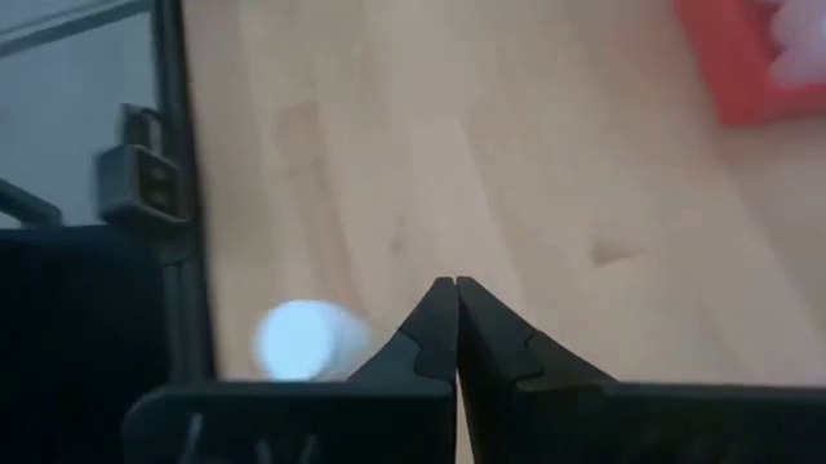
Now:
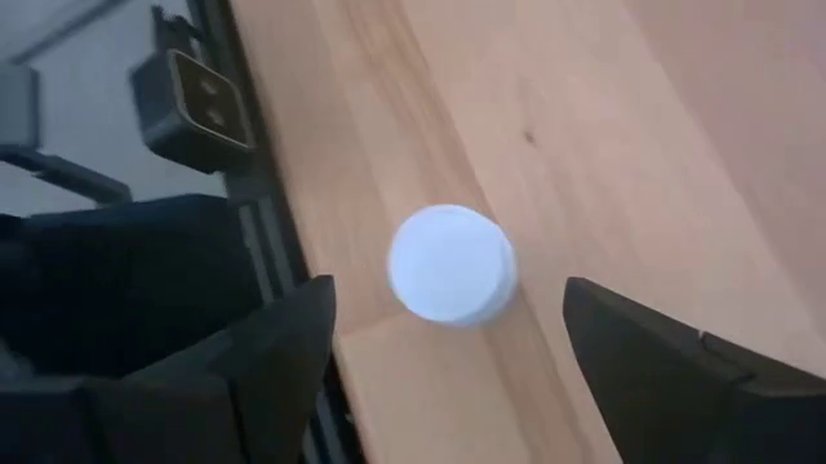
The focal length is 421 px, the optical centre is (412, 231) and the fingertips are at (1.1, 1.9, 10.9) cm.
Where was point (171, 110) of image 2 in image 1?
[124, 191]
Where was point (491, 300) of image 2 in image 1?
[325, 363]
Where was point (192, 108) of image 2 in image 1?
[142, 191]
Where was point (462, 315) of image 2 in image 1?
[300, 377]
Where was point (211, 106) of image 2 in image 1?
[157, 188]
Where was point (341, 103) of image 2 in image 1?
[264, 196]
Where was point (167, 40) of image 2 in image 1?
[132, 135]
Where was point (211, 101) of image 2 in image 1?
[158, 184]
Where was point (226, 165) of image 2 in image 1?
[161, 233]
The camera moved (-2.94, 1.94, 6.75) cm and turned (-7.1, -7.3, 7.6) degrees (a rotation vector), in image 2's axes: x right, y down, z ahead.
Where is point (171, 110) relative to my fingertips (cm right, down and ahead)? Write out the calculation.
In image 1: (124, 191)
Lens distortion: small
Without the rotation = (124, 191) rotated by (7.1, 7.3, -7.6) degrees = (188, 176)
Parallax in y = 176 - 110 = 66 px
Pixels from centre = 176 - 231 = -55 px
Depth = (focal length * move down - pixels from centre * move ahead) / parallax = (421 * 1.94 - (-55) * 6.75) / 66 = (816.74 - (-371.25)) / 66 = 1187.99 / 66 = 18.0 cm
Right of the camera = (x - centre x) * depth / focal length = (171 - 412) * 18.0 / 421 = -10.3 cm
Down from the camera = (y - centre y) * depth / focal length = (110 - 231) * 18.0 / 421 = -5.2 cm
From the fingertips = (right, down, depth) - fingertips = (-10.3, -5.2, 18.0) - (1.1, 1.9, 10.9) = (-11.4, -7.1, 7.1) cm
Is that point where the fingertips would close? no
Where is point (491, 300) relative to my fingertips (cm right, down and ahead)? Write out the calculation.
In image 1: (325, 363)
Lens distortion: small
Without the rotation = (325, 363) rotated by (7.1, 7.3, -7.6) degrees = (395, 312)
Parallax in x = 395 - 491 = -96 px
Pixels from centre = 395 - 412 = -17 px
Depth = (focal length * move right - pixels from centre * move ahead) / parallax = (421 * (-2.94) - (-17) * 6.75) / (-96) = (-1237.74 - (-114.75)) / (-96) = -1122.99 / (-96) = 11.7 cm
Right of the camera = (x - centre x) * depth / focal length = (491 - 412) * 11.7 / 421 = 2.2 cm
Down from the camera = (y - centre y) * depth / focal length = (300 - 231) * 11.7 / 421 = 1.9 cm
From the fingertips = (right, down, depth) - fingertips = (2.2, 1.9, 11.7) - (1.1, 1.9, 10.9) = (1.1, 0.0, 0.8) cm
Is that point where the fingertips would close? maybe
